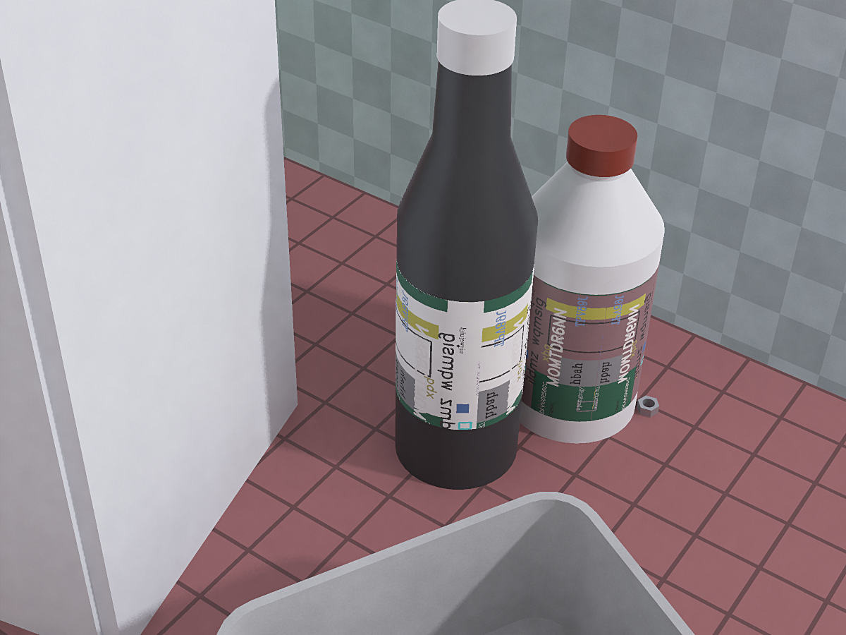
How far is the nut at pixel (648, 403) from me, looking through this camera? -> 68.0 cm
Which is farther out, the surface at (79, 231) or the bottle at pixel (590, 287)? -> the bottle at pixel (590, 287)
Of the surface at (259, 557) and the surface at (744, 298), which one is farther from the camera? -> the surface at (744, 298)
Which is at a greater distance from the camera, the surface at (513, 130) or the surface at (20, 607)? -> the surface at (513, 130)
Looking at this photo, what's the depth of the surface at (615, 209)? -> 58.7 cm
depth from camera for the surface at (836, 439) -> 66.6 cm
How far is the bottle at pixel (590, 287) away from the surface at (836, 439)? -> 16.5 cm
